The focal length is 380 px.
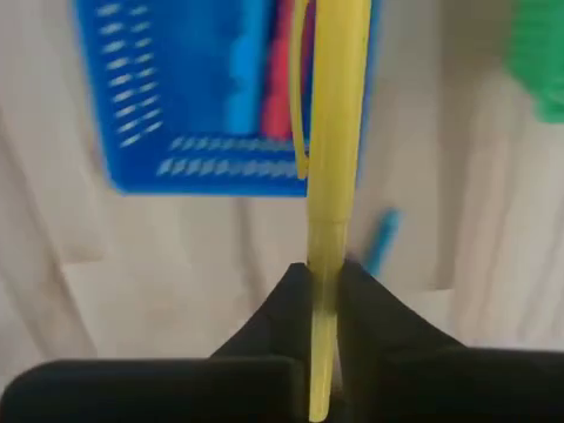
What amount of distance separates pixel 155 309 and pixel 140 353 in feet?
0.172

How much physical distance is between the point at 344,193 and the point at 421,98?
0.154 m

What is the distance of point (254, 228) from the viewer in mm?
254

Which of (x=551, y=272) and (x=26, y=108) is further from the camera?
(x=551, y=272)

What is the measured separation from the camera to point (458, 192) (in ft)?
0.801

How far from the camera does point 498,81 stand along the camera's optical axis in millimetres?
212

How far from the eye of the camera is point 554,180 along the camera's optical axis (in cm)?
23.7

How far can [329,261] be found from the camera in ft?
0.320

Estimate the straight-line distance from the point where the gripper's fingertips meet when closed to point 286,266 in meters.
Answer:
0.161

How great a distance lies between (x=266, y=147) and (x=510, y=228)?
175mm

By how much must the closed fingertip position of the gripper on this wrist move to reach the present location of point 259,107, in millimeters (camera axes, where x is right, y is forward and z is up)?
(-23, 93, 74)

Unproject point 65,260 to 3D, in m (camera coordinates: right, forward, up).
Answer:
(-0.153, 0.267, -0.035)

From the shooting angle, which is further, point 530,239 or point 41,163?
point 530,239

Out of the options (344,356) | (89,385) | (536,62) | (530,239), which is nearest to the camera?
(89,385)

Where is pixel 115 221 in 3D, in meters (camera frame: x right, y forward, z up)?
(-0.111, 0.252, -0.007)

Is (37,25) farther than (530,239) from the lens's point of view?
No

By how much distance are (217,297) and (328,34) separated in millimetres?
236

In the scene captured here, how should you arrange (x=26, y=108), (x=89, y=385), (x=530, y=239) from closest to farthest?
(x=89, y=385), (x=26, y=108), (x=530, y=239)

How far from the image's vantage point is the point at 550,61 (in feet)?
0.508

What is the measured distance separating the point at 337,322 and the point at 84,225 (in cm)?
22.2

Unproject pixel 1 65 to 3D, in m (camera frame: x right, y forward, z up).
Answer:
(-0.153, 0.207, 0.080)

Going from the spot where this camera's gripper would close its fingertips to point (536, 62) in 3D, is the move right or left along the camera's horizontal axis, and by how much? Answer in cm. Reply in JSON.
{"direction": "right", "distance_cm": 10.4}

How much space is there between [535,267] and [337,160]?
25.3 centimetres

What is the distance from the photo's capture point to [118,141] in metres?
0.173

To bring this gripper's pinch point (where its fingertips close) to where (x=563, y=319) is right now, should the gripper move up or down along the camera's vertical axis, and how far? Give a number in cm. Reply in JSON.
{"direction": "down", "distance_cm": 6.5}

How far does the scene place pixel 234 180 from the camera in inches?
7.15

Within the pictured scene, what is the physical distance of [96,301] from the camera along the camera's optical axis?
0.935 ft
